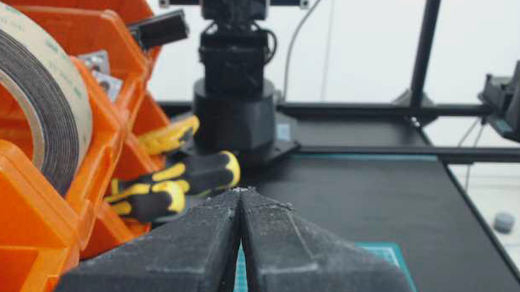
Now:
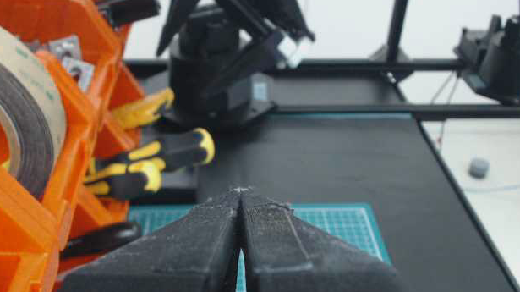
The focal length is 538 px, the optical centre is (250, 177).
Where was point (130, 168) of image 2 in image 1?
[154, 188]
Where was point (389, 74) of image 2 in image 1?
[413, 118]
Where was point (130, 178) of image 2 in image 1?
[153, 197]
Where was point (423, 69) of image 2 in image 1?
[448, 114]
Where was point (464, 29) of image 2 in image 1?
[488, 75]
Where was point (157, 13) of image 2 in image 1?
[186, 37]
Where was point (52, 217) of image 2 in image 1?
[74, 213]
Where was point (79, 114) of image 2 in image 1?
[106, 120]
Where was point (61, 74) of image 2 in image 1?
[90, 79]
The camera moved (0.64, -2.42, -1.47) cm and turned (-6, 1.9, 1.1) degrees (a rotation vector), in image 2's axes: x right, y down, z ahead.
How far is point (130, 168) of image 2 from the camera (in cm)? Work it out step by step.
Same point in image 1: (154, 188)
Lens distortion: small
With the camera's turn undone = (154, 188) rotated by (6, -1.9, -1.1) degrees = (135, 133)
Parallax in y = 133 - 168 = -35 px
Pixels from centre = 133 - 177 = -44 px
Depth = (focal length · move down - pixels from centre · move ahead) / parallax = (538 · (-2.42) - (-44) · (-1.47)) / (-35) = (-1301.96 - 64.68) / (-35) = -1366.64 / (-35) = 39.0 cm
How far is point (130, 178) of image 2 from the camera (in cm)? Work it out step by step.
Same point in image 1: (153, 197)
Lens distortion: small
With the camera's turn undone = (153, 197) rotated by (6, -1.9, -1.1) degrees = (134, 143)
Parallax in y = 143 - 178 = -35 px
Pixels from centre = 143 - 177 = -34 px
Depth = (focal length · move down - pixels from centre · move ahead) / parallax = (538 · (-2.42) - (-34) · (-1.47)) / (-35) = (-1301.96 - 49.98) / (-35) = -1351.94 / (-35) = 38.6 cm
